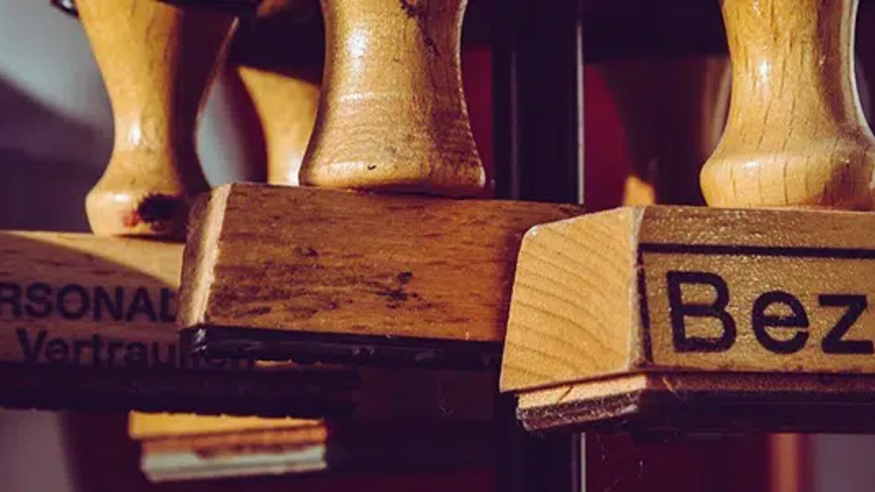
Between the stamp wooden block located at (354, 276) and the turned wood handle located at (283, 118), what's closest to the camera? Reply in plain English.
Going with the stamp wooden block.
